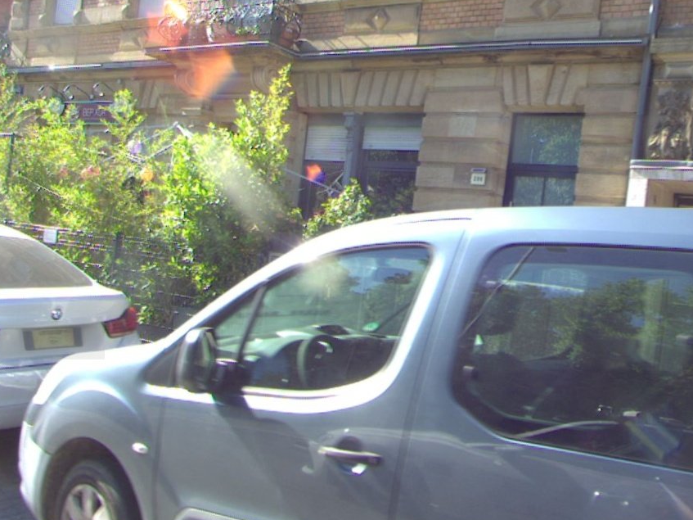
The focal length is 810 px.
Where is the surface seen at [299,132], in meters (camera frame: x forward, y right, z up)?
(13.41, -0.73, 2.01)

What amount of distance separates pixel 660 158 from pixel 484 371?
7751mm

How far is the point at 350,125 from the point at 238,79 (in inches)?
103

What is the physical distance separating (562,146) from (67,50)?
435 inches

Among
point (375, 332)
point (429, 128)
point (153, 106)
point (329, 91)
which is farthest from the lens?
point (153, 106)

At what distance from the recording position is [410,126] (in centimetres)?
1226

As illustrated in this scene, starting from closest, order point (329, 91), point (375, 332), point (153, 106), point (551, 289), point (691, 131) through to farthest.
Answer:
point (551, 289) → point (375, 332) → point (691, 131) → point (329, 91) → point (153, 106)

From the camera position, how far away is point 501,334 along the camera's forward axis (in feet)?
7.53

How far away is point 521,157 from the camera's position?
11.3 meters

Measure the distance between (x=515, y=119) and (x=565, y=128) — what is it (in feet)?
2.48

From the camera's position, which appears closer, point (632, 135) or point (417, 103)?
point (632, 135)

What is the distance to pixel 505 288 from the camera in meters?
2.43

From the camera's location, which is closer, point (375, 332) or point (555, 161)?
point (375, 332)

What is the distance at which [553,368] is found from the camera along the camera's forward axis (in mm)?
2451

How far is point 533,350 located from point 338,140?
11.1 metres

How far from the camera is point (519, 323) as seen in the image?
2282 mm

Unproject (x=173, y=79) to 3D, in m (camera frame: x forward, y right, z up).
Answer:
(15.26, -3.12, 3.18)

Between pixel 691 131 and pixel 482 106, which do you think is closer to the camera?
pixel 691 131

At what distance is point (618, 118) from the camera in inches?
394

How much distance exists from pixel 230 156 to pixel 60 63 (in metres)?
9.87

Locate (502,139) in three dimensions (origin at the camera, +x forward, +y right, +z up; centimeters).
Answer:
(1108, 219, 160)

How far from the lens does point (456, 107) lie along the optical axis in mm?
11390

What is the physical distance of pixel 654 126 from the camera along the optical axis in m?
9.71
